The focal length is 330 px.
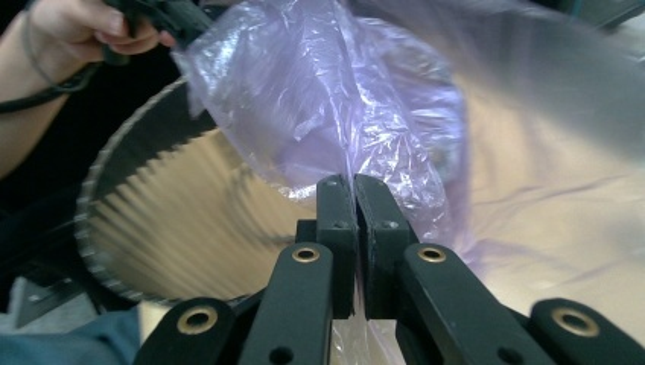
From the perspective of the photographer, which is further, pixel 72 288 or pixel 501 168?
pixel 72 288

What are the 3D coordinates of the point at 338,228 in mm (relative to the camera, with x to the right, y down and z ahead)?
(4, 11, 79)

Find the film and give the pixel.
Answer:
(335, 92)

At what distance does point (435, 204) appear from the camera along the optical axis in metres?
0.133

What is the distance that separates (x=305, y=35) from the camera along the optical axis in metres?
0.173

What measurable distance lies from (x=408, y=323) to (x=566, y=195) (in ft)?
1.337

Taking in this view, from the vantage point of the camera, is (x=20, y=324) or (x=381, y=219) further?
(x=20, y=324)

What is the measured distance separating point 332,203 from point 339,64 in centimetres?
9.8

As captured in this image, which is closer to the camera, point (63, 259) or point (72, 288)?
point (63, 259)

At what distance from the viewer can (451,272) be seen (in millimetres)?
66

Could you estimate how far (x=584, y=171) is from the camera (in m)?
0.396

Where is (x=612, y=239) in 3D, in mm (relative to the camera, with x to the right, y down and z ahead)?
(297, 59, 335)

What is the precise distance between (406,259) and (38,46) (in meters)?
0.409

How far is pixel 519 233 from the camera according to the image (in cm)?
36.4

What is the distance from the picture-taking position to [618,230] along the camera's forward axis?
1.114 feet

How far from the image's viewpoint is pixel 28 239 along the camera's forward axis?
422mm

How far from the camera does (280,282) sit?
63 mm
